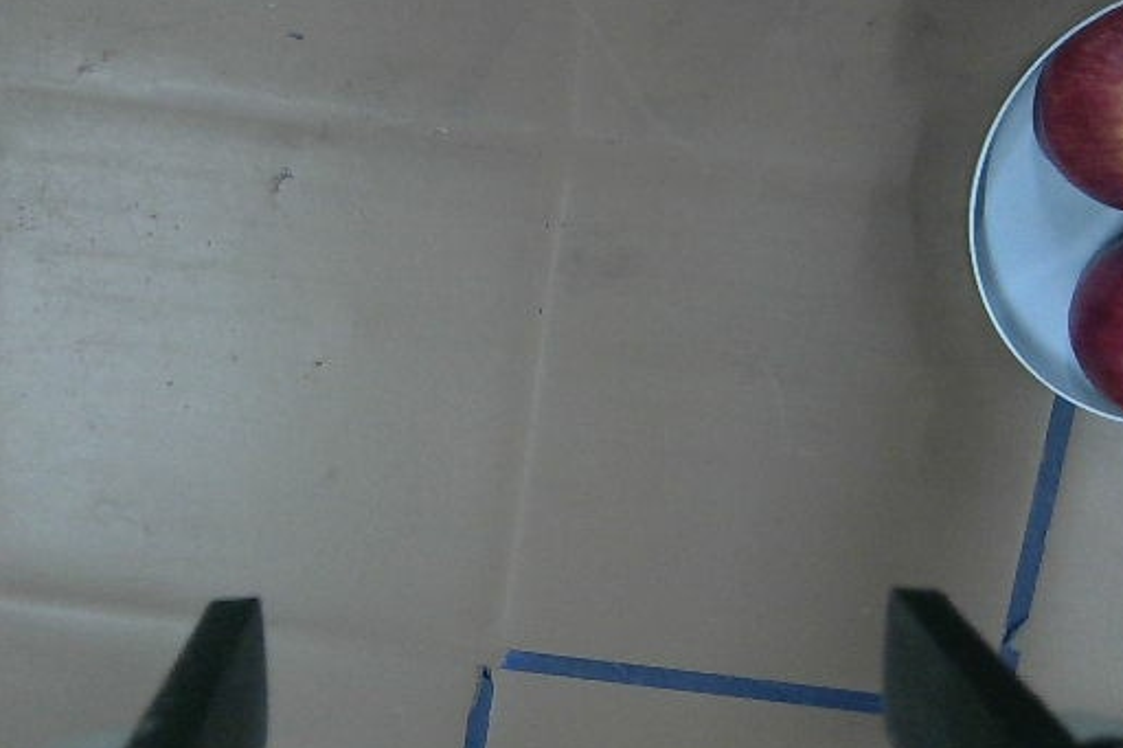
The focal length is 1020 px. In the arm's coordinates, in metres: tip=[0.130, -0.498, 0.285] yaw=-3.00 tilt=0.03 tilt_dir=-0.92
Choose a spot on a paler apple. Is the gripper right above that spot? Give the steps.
Paler apple: at (1115, 86)
Spot straight below the gripper: (533, 328)
Offset right in the image ≈ 0.204 m
Offset up in the image ≈ 0.094 m
Image right, in the arm's axes = (cos(yaw), sin(yaw)) = (cos(-3.00), sin(-3.00)) = (-0.990, -0.141)
Image up, in the arm's axes = (-sin(yaw), cos(yaw)) = (0.141, -0.990)
Move = offset right × image right + offset up × image up = 0.204 × (-0.990, -0.141) + 0.094 × (0.141, -0.990) = (-0.189, -0.122) m
Goal = tip + move = (0.130, -0.498) + (-0.189, -0.122) = (-0.059, -0.620) m
Length of the move = √((-0.189)² + (-0.122)²) = 0.225 m
Lined up (within 0.02 m)? 0.225 ≥ 0.02, so no
